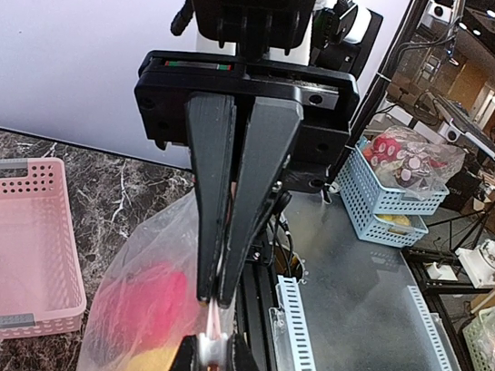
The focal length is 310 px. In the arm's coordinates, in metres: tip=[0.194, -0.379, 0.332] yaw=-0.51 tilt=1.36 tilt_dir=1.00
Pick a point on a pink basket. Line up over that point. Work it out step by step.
Pink basket: at (3, 278)
Going straight down, the gripper lands at: (214, 347)
Error right in the picture ≈ -0.228 m
Error up in the picture ≈ 0.176 m
Picture right, in the arm's axes = (cos(yaw), sin(yaw)) = (cos(-0.51), sin(-0.51)) = (0.873, -0.488)
Picture up, in the arm's axes = (-sin(yaw), cos(yaw)) = (0.488, 0.873)
Move = error right * picture right + error up * picture up = -0.228 * (0.873, -0.488) + 0.176 * (0.488, 0.873) = (-0.113, 0.265) m
Goal = tip + move = (0.194, -0.379) + (-0.113, 0.265) = (0.081, -0.114) m
Length of the move = sqrt((-0.113)^2 + 0.265^2) = 0.288 m
Already lined up (within 0.02 m)? 0.288 >= 0.02, so no
